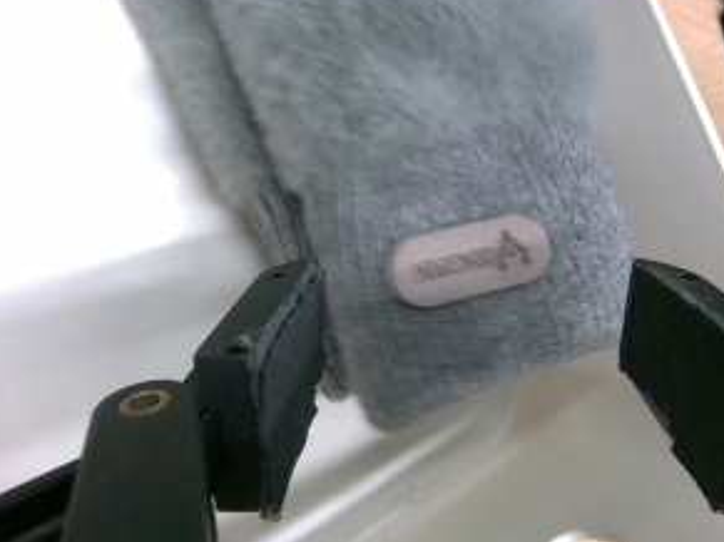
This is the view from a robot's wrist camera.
### Please compute the straight-line distance between the surface at (1, 120) and the surface at (685, 297).
They're about 163mm apart.

### Is the surface at (685, 297) more in the foreground than the surface at (605, 145)? Answer yes or no.
yes

### Estimate the camera's range to the surface at (610, 63).
Somewhere near 146mm.

### Guess how far the surface at (1, 120) is from the lens.
About 148mm from the camera.

### Tell me the distance from the viewpoint to the surface at (78, 386).
I'd estimate 142mm.

